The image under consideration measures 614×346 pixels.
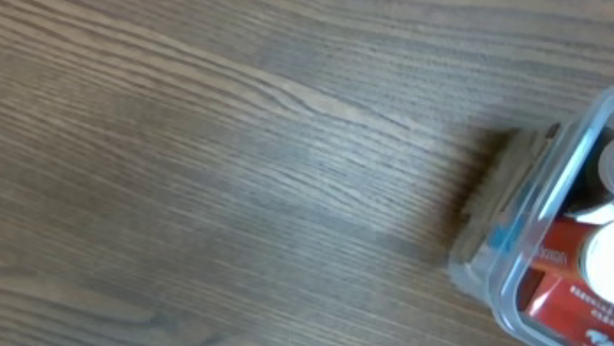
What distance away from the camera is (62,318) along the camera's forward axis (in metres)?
0.335

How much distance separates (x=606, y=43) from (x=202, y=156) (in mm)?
268

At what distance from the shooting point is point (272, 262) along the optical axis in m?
0.353

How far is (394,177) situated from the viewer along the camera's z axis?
14.31 inches

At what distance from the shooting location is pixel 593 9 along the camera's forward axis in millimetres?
382

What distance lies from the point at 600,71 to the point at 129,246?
318 millimetres

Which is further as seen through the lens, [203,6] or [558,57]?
[558,57]

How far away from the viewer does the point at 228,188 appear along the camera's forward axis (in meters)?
0.350

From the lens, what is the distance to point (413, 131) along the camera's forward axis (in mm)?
366

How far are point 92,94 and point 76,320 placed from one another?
0.451 ft

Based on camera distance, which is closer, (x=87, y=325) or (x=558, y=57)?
(x=87, y=325)

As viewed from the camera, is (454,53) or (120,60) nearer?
(120,60)

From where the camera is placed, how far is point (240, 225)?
1.149 feet

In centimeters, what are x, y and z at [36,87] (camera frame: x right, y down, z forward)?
(-16.3, -5.1, 33.5)

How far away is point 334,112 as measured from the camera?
359 mm

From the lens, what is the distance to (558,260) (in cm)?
25.3

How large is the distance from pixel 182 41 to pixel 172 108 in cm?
4.1

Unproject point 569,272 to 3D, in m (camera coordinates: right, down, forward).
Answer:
(0.108, 0.042, 0.244)

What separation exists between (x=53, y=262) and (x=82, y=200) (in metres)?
0.041

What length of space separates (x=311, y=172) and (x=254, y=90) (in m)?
0.061

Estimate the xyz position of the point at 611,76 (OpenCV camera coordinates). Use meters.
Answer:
(0.195, -0.061, 0.384)
